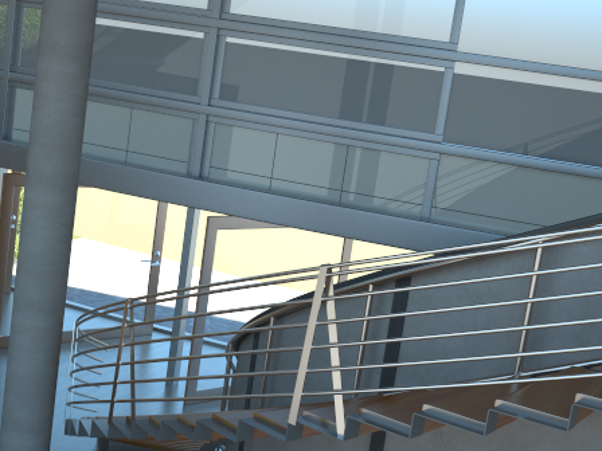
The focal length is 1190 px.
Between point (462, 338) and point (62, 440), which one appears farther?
point (62, 440)

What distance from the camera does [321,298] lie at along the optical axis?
5.64 meters

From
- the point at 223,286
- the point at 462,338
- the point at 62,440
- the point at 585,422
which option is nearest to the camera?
the point at 585,422

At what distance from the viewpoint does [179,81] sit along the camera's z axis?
1242 cm

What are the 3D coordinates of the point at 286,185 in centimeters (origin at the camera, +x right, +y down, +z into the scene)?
(-14, -40, 1209)

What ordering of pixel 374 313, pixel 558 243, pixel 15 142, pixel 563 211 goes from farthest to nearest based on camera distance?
pixel 15 142, pixel 563 211, pixel 374 313, pixel 558 243

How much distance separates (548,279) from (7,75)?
854 cm

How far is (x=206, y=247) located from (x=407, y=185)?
2089 mm

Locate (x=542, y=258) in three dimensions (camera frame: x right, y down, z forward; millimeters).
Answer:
(1255, 173, 6240)

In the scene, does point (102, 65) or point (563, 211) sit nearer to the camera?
point (563, 211)

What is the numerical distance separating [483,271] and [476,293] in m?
0.13

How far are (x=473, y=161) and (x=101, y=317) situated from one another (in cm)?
508

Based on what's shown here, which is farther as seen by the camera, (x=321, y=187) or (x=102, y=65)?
(x=102, y=65)

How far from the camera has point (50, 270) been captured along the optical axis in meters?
8.55

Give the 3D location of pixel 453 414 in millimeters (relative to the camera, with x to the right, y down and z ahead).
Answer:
(685, 850, 5355)

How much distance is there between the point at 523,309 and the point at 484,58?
5.31 metres

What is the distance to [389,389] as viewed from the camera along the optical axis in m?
5.41

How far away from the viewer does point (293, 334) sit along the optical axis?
794 cm

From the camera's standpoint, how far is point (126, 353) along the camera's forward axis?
13.7 m

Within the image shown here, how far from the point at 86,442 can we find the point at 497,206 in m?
4.46

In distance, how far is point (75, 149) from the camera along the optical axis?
849cm

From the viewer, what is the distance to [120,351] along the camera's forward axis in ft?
23.4

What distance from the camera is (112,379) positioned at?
498 inches
